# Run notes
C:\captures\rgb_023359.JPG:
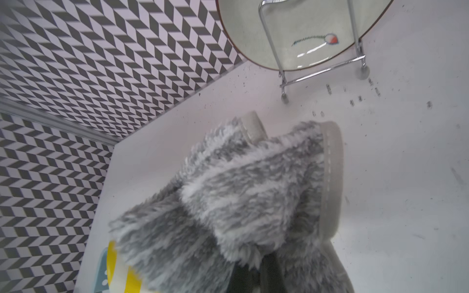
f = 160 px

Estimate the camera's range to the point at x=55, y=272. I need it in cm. 54.0 cm.
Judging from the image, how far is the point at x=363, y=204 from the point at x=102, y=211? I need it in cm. 67.1 cm.
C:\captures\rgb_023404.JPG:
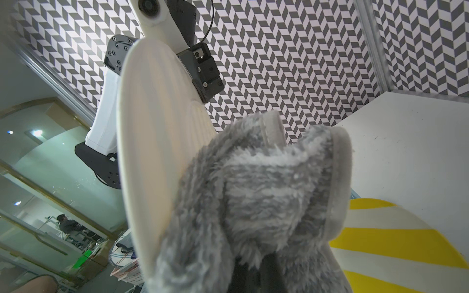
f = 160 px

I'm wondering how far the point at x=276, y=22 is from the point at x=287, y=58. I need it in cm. 11.3 cm.
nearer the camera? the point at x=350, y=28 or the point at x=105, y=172 The point at x=105, y=172.
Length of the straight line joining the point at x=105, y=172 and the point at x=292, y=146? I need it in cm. 41.9 cm.
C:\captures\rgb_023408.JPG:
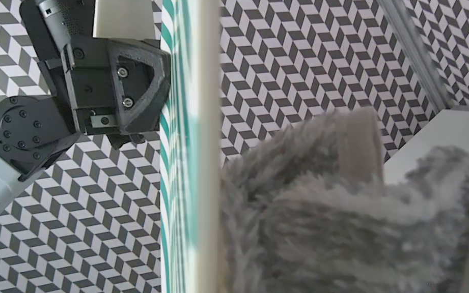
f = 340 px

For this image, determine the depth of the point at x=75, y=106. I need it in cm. 27.3 cm.
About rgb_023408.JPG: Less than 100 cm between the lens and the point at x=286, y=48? Yes.
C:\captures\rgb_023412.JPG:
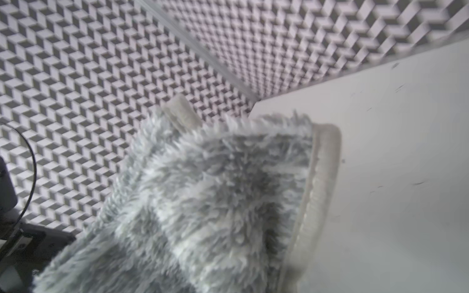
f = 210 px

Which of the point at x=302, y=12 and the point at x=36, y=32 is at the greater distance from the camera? The point at x=36, y=32.
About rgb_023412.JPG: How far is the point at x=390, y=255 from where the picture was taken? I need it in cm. 23.7 cm.
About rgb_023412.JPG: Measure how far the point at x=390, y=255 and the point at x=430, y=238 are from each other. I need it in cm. 3.8 cm.
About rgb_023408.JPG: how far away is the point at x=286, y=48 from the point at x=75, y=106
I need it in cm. 51.0 cm.
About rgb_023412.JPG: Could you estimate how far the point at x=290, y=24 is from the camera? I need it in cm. 46.5 cm.
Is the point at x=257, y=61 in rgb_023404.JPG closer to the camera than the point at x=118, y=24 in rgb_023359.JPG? No.
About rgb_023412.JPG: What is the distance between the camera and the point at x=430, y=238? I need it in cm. 22.3 cm.
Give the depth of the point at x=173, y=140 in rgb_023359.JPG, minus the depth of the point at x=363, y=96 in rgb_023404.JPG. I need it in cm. -24.4 cm.
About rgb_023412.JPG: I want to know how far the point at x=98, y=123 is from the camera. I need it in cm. 61.7 cm.
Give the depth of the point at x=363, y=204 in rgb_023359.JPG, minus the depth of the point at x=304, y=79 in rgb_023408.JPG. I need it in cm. -53.7 cm.
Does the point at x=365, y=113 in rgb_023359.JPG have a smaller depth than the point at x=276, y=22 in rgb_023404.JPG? Yes.
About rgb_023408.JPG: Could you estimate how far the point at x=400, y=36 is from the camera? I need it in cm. 70.7 cm.
